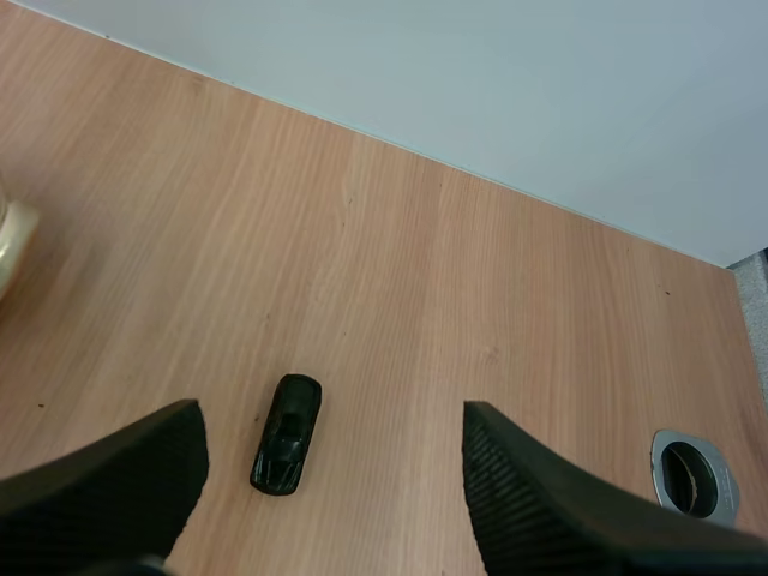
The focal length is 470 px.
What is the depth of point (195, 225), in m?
0.32
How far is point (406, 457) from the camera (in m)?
0.30
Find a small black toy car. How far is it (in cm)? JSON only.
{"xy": [286, 433], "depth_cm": 26.1}
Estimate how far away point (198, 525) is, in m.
0.25
